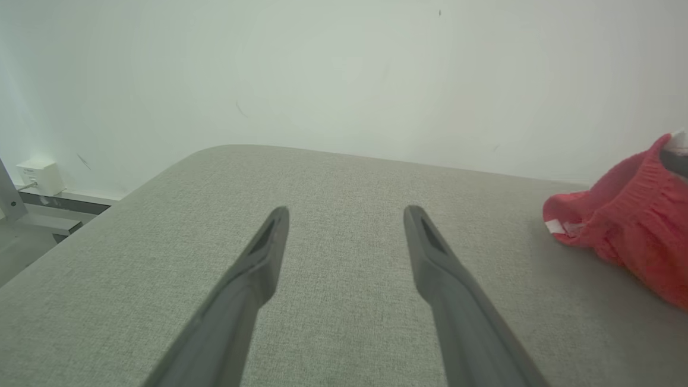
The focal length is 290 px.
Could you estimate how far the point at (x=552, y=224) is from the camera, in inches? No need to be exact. approx. 13 in
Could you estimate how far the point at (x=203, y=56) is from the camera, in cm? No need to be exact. approx. 62 cm
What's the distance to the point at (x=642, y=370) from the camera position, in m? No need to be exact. approx. 0.20 m
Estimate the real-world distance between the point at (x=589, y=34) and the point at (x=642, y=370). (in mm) approx. 614 mm
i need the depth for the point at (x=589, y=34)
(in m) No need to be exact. approx. 0.54 m
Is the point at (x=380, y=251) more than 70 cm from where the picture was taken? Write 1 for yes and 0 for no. 0
